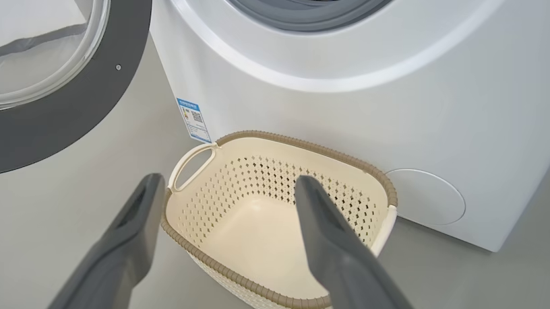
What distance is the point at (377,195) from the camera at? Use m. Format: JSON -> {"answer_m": 0.424}
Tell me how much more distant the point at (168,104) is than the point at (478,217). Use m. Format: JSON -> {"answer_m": 0.402}
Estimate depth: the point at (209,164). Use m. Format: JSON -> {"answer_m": 0.482}
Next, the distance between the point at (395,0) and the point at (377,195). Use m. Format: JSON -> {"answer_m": 0.220}
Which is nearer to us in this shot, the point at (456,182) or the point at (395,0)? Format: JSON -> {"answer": "point at (395,0)"}
